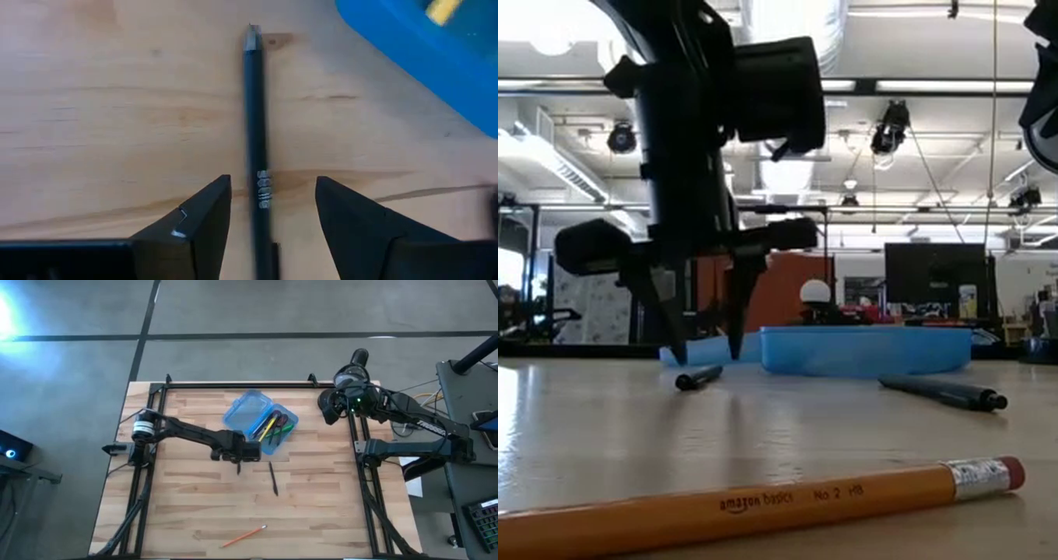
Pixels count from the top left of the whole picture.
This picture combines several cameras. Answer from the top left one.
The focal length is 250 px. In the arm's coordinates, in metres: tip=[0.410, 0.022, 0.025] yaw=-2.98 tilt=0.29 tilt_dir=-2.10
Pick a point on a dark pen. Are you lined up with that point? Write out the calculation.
Dark pen: pixel (255, 133)
Spot straight below the gripper: (267, 178)
Gap right in the picture ≈ -0.006 m
Gap up in the picture ≈ 0.022 m
Picture right, in the arm's axes = (cos(yaw), sin(yaw)) = (cos(-2.98), sin(-2.98)) = (-0.987, -0.161)
Picture up, in the arm's axes = (-sin(yaw), cos(yaw)) = (0.161, -0.987)
Move = gap right · picture right + gap up · picture up = -0.006 · (-0.987, -0.161) + 0.022 · (0.161, -0.987) = (0.009, -0.021) m
Target = tip + move = (0.410, 0.022) + (0.009, -0.021) = (0.419, 0.001) m
Distance to move = √(0.009² + (-0.021)²) = 0.023 m
Lined up (within 0.02 m)? 0.023 ≥ 0.02, so no
